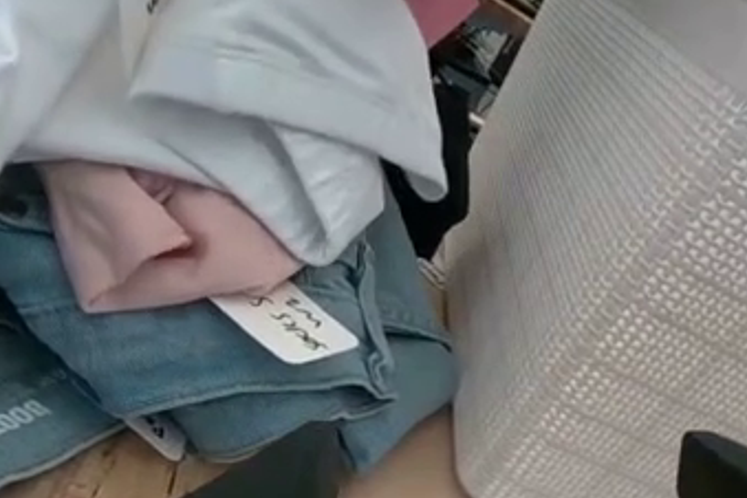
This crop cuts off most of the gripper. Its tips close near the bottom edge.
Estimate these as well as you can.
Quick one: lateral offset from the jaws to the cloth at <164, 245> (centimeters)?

Looks like 9.6 cm to the left.

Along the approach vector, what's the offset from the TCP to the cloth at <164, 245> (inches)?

About 5.0 in along the axis.

